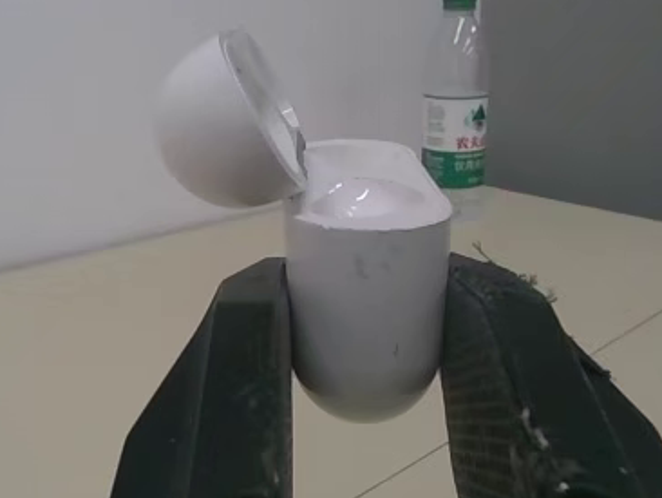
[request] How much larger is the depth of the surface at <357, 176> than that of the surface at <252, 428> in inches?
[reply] 0.9 inches.
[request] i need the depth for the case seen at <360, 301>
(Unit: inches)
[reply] 3.3 inches.
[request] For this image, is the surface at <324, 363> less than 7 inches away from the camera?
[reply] Yes.
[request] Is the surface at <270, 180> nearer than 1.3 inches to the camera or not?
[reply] No.
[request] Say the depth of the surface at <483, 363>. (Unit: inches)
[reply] 3.0 inches.
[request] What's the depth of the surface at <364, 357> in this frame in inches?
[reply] 3.4 inches.
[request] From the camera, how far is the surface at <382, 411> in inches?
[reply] 3.5 inches.
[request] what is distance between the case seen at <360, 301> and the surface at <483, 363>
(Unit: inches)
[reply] 0.6 inches.
